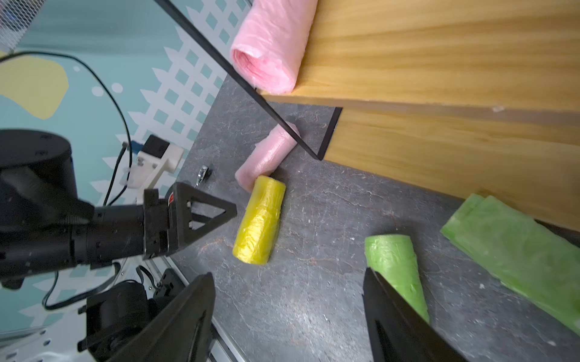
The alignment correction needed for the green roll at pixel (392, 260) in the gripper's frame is 4.4 inches right and 3.4 inches down.
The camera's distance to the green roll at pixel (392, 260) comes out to 8.6 inches.
